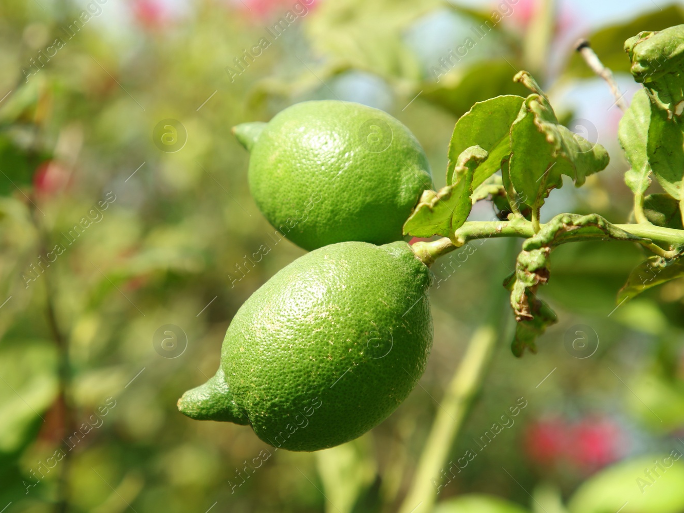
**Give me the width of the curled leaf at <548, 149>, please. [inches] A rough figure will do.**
Around 1 in, I'd say.

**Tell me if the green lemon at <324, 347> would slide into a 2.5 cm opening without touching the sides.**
No.

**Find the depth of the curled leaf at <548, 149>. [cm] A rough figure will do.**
Close to 23 cm.

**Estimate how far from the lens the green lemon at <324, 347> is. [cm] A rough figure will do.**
It's roughly 23 cm from the lens.

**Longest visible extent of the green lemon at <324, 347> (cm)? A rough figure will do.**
close to 8 cm

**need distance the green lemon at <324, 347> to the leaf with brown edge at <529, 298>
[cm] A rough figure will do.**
~6 cm

